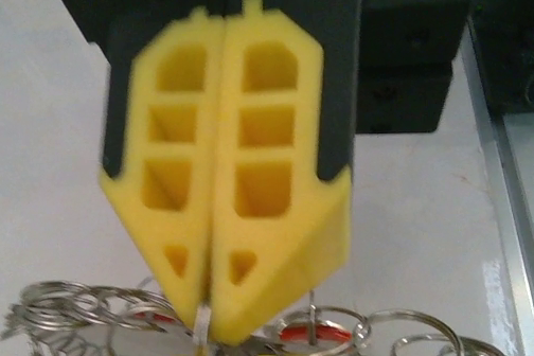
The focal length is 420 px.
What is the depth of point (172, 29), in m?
0.089
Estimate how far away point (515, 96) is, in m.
0.292
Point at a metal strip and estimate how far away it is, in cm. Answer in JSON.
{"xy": [504, 184], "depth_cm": 27.2}
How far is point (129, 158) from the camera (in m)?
0.087
